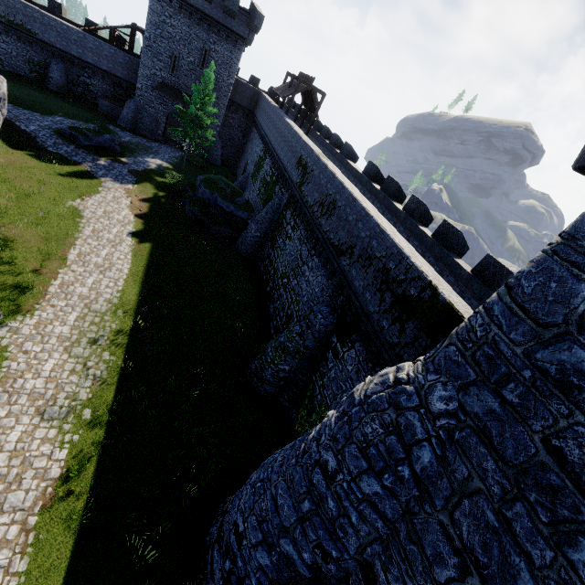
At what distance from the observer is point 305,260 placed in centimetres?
1759

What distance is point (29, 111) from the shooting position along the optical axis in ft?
88.3

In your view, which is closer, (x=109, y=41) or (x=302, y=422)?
(x=302, y=422)

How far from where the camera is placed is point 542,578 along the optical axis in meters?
3.49

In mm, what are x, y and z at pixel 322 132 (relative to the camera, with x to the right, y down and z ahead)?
(2925, -15793, 28797)

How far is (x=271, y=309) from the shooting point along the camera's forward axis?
813 inches

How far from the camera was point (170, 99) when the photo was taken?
116 ft

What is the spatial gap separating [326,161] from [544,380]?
16.6 metres

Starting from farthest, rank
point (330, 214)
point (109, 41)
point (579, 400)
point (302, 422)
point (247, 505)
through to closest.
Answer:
point (109, 41) → point (330, 214) → point (302, 422) → point (247, 505) → point (579, 400)

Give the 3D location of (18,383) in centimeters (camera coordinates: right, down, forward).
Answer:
(-1013, 336, 1082)

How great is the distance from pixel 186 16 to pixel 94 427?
39895 millimetres

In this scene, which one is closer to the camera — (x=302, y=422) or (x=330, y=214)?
(x=302, y=422)

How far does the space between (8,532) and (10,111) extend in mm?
31756

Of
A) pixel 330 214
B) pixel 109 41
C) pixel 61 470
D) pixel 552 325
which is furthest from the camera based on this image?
pixel 109 41

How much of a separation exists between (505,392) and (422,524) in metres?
2.66

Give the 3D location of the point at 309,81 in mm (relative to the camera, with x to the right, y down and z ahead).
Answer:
(1673, -20844, 28938)

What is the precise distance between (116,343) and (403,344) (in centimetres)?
1272

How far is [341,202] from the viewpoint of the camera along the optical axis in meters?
14.4

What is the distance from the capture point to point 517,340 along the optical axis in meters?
4.24

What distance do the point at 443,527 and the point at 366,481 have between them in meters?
1.35

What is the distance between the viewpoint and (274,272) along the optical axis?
2155cm

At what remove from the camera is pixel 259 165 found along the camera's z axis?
32594mm

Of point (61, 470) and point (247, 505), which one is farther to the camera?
point (61, 470)
